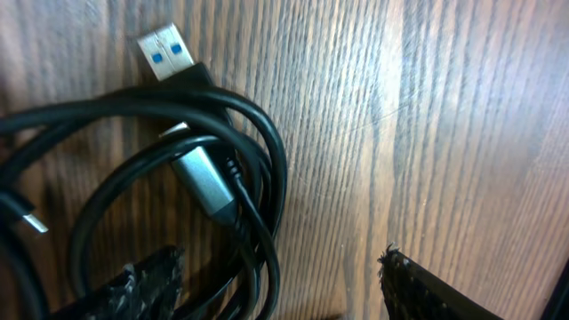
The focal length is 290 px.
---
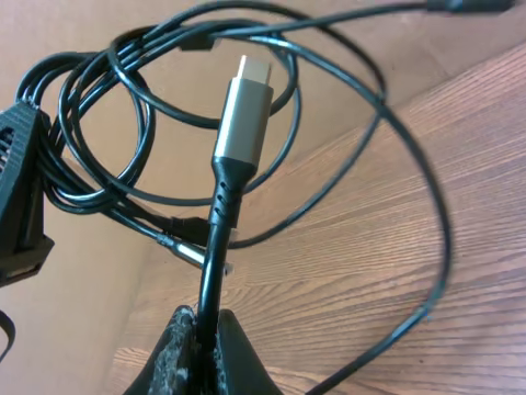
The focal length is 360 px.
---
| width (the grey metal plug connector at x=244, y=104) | 0.012 meters |
